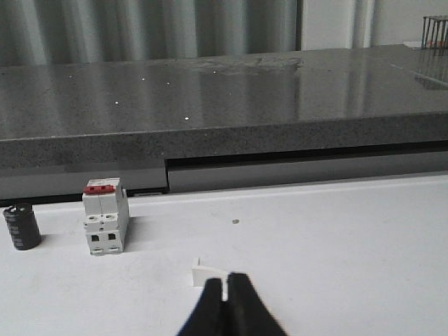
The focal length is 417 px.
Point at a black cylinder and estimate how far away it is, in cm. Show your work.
Pixel: (23, 227)
Edges: (15, 205), (29, 248)
Span in pixels = √((29 - 15)² + (248 - 205)²) = 45 px
Physical span ≈ 5.2 cm
Distance from the camera = focal length × physical span / span in pixels = 417 × 5.2 / 45 = 48.2 cm
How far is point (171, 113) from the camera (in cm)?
60.9
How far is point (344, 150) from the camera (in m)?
0.600
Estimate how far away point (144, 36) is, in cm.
100.9
